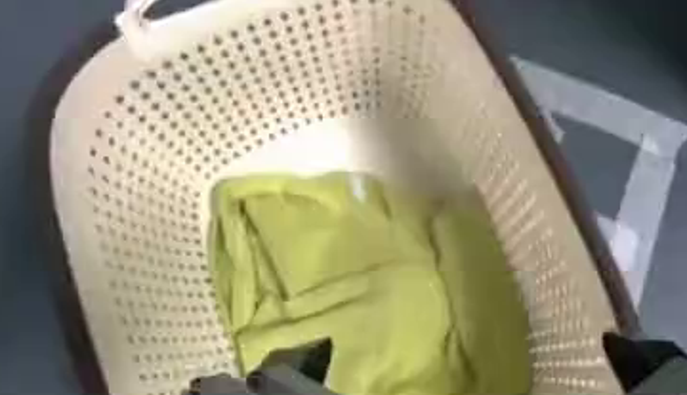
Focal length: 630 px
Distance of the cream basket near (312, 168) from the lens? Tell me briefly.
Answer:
Close to 62.8 centimeters.
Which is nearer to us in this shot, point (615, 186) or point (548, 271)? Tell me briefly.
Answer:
Point (548, 271) sits closer.
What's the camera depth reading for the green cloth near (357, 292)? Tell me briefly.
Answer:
Looks like 55.2 centimeters.
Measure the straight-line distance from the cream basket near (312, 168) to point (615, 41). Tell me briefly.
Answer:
That's roughly 35.3 centimeters.
